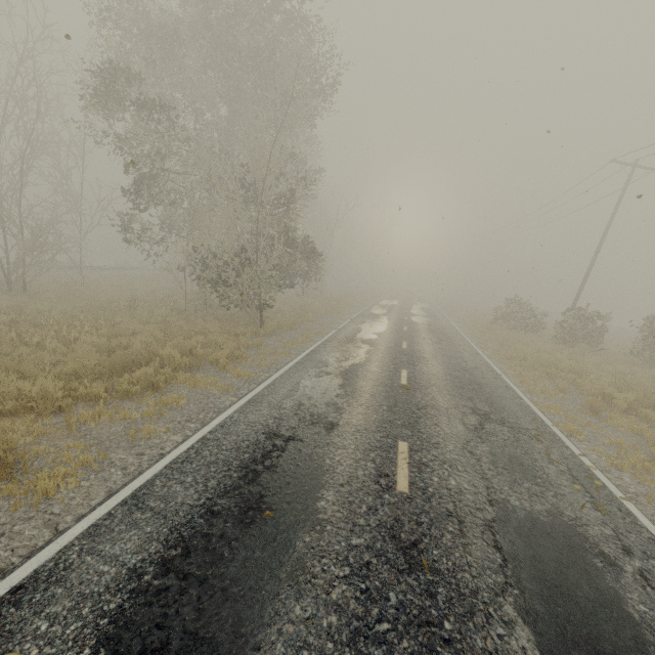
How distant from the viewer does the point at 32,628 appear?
2.71m

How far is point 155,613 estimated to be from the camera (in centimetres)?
289

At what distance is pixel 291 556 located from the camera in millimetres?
3564

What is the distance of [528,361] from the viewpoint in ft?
47.0

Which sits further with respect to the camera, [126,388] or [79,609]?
[126,388]

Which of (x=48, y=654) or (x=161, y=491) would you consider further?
(x=161, y=491)

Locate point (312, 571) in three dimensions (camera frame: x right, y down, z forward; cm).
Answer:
(-15, 254, 341)

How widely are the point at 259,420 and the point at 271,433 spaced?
61cm

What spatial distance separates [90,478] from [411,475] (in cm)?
484

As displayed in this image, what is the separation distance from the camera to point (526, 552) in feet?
13.1

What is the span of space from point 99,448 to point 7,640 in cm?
295

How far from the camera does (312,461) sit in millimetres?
5352

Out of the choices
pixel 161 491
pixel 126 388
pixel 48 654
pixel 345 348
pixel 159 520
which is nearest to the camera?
pixel 48 654

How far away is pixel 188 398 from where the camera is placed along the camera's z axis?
7754 millimetres

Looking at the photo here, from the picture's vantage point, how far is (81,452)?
534 centimetres

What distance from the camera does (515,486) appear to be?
529cm

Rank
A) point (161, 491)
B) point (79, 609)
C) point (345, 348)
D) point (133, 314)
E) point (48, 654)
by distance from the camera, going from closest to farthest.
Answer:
1. point (48, 654)
2. point (79, 609)
3. point (161, 491)
4. point (345, 348)
5. point (133, 314)

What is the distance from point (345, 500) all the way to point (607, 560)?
328cm

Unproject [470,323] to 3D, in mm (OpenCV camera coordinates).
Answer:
(11941, -300, 27391)

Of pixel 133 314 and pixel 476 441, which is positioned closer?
pixel 476 441

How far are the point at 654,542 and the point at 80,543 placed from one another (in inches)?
286

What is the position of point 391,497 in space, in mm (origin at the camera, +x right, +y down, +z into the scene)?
(908, 2419, 4648)
